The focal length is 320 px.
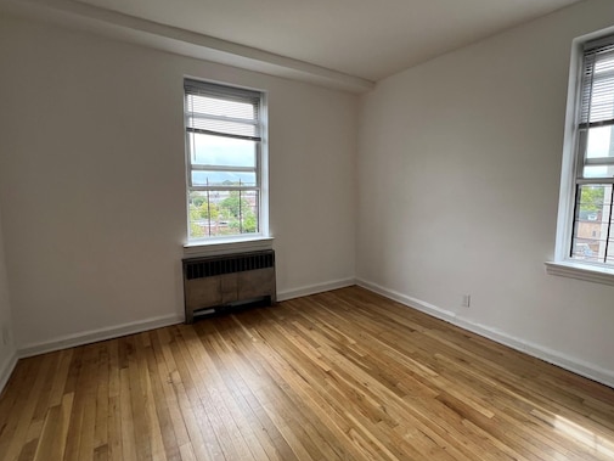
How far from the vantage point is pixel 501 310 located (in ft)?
8.95

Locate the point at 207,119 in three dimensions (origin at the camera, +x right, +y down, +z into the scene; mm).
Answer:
(-1028, -1163, 3376)

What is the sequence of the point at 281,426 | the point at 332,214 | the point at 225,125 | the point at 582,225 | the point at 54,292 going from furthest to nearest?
the point at 332,214, the point at 225,125, the point at 54,292, the point at 582,225, the point at 281,426

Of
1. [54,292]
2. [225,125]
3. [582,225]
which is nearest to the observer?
[582,225]

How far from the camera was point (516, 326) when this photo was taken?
8.62ft

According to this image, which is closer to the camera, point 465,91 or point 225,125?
point 465,91

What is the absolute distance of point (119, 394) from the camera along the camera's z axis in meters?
2.23

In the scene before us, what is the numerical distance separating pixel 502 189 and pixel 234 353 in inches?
106

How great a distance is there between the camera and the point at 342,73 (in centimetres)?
365

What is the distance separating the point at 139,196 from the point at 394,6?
267 cm

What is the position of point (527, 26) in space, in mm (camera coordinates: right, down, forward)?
(1755, -1629, 2363)

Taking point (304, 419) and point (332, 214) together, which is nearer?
point (304, 419)

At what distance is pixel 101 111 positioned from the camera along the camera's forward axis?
282 centimetres

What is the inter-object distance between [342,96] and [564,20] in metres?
2.39

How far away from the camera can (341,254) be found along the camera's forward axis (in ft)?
14.3

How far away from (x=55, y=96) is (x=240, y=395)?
271 cm

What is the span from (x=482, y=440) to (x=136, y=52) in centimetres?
387

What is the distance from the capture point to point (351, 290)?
426 cm

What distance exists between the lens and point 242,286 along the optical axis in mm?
3579

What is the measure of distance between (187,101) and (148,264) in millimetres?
1652

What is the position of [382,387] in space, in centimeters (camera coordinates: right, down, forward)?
(53, 108, 220)

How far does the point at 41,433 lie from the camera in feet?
6.29

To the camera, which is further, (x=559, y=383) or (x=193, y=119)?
(x=193, y=119)
